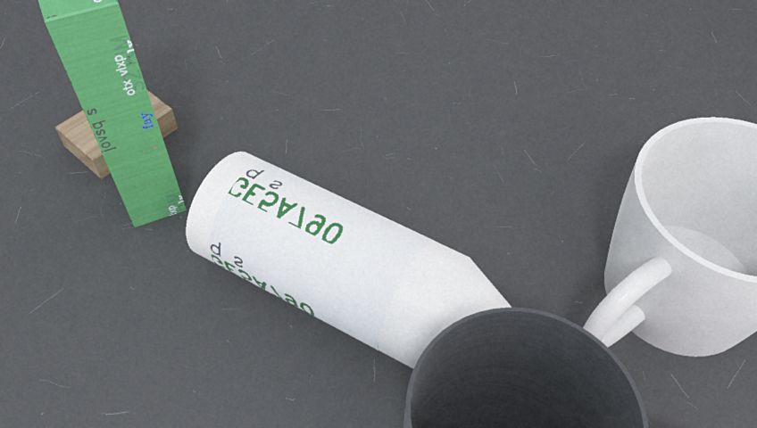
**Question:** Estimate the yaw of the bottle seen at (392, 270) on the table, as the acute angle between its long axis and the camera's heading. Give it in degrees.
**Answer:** 61°.

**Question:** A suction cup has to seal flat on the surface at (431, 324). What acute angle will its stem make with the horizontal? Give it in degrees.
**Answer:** 43°.

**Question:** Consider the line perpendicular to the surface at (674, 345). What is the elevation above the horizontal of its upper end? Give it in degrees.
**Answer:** 8°.

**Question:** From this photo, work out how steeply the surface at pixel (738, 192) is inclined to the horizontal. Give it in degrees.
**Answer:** 84°.

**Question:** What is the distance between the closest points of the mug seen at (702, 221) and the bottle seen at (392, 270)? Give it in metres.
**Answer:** 0.006 metres.

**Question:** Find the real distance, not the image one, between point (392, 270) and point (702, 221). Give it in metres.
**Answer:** 0.191 metres.

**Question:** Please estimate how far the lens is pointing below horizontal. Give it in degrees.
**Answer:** 53°.

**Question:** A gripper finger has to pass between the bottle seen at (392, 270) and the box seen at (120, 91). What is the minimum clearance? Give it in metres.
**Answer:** 0.034 metres.

